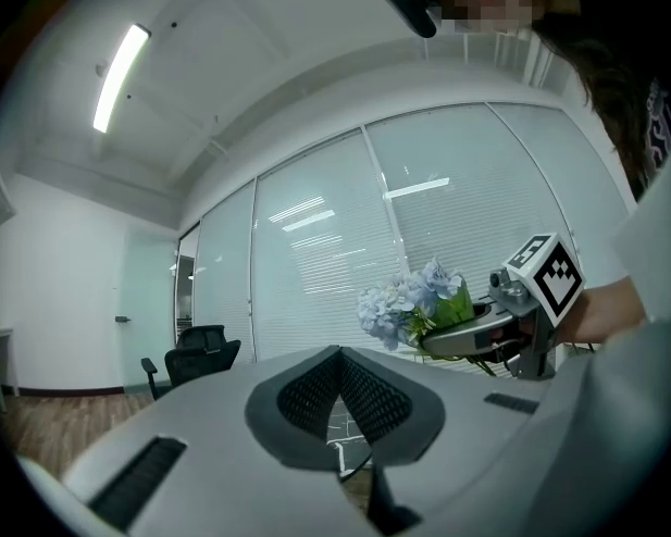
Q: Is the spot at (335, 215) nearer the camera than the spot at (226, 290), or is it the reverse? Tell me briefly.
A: The spot at (335, 215).
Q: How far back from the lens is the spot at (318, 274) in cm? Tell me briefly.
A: Depth: 101.3 cm.
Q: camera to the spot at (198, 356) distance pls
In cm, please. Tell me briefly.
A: Maybe 71.6 cm.
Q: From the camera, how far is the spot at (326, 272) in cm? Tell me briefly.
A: 99.3 cm or so.
